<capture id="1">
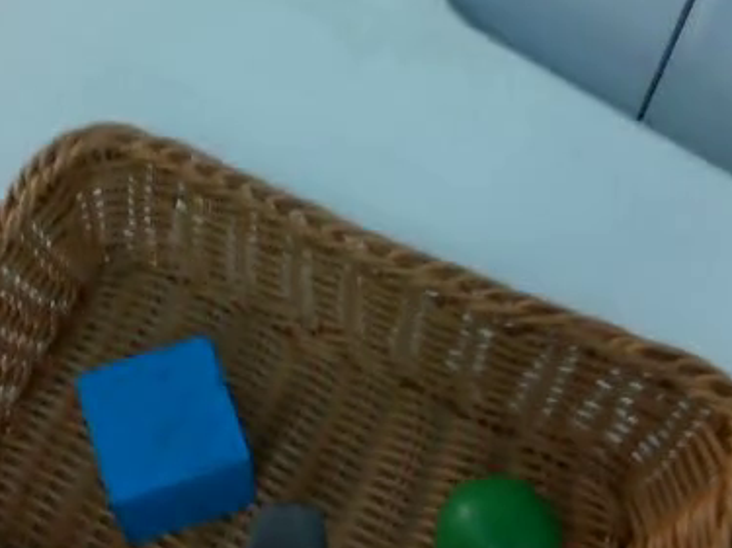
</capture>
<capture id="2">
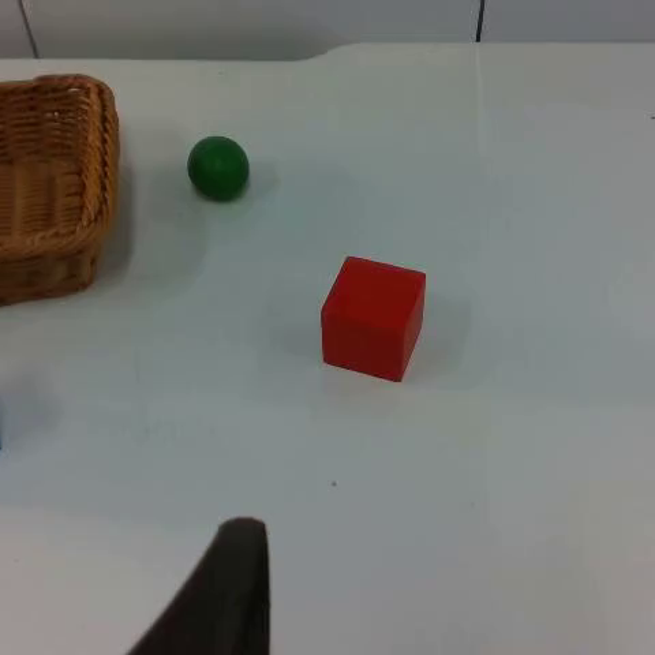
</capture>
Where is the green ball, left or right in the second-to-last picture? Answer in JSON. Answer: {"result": "right"}
